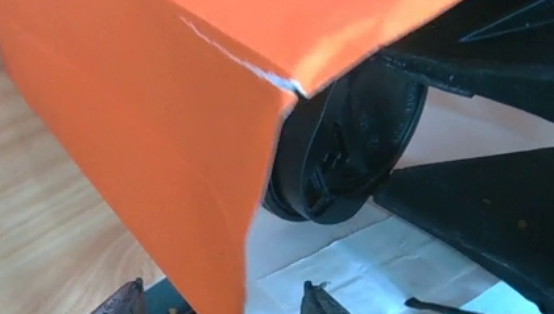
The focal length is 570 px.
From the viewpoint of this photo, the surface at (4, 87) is 33.0 cm away.
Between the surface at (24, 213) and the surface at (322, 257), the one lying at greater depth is the surface at (24, 213).
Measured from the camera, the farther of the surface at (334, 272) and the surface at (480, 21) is the surface at (334, 272).
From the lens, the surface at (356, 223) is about 25.6 cm away.
